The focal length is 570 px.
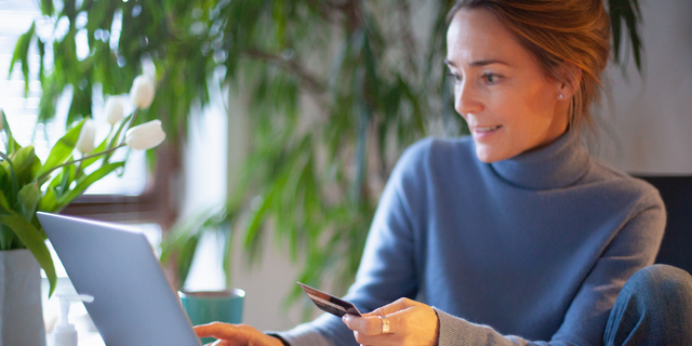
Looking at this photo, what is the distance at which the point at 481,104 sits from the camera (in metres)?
0.95

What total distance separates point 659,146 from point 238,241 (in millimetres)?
1515

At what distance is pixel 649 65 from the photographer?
130cm

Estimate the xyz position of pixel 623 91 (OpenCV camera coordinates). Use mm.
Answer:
(661, -194, 1361)

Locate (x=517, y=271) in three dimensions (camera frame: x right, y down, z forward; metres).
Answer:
(0.31, 0.18, 1.04)

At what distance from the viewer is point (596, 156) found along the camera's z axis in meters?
1.39

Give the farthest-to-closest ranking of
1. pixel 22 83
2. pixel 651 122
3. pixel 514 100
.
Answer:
pixel 22 83
pixel 651 122
pixel 514 100

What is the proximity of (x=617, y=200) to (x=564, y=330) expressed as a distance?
0.26 m

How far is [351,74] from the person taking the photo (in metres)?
1.36

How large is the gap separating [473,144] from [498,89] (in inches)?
9.3

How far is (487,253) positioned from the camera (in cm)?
106

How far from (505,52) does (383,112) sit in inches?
18.6

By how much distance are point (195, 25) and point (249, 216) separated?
23.9 inches

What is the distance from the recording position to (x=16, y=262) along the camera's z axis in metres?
0.70

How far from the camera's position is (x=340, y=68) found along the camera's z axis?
1.37m

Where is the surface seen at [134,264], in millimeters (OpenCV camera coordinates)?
(-197, 85, 534)

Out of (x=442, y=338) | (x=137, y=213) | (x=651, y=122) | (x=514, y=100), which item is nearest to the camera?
(x=442, y=338)

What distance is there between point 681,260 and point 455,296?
16.4 inches

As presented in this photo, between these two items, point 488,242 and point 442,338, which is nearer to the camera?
point 442,338

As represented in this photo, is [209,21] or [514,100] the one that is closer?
[514,100]

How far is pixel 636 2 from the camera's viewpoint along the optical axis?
1086mm

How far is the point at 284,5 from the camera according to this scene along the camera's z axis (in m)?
1.39

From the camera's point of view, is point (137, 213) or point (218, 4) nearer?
point (218, 4)
